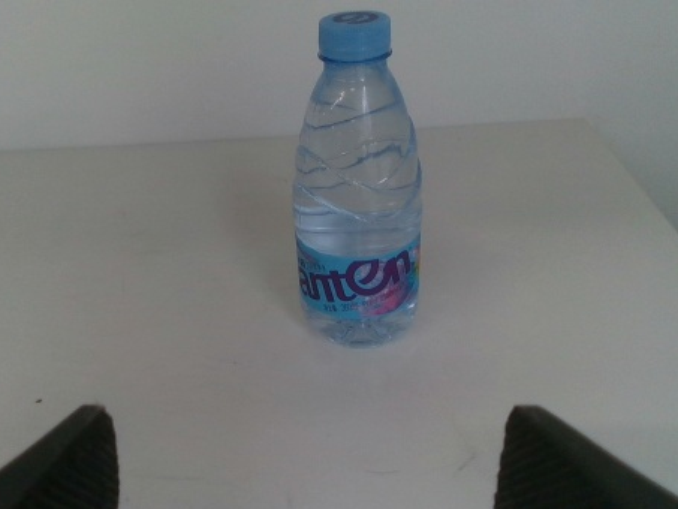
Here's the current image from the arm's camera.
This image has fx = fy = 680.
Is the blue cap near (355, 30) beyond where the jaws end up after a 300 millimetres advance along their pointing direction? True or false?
False

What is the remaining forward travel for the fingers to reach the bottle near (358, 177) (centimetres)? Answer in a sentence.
The forward distance from the fingertips along the gripper's axis to the bottle near (358, 177) is 20.5 centimetres.

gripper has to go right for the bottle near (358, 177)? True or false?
True

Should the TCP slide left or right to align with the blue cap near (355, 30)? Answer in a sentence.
To reach the blue cap near (355, 30), the hand has to go right.

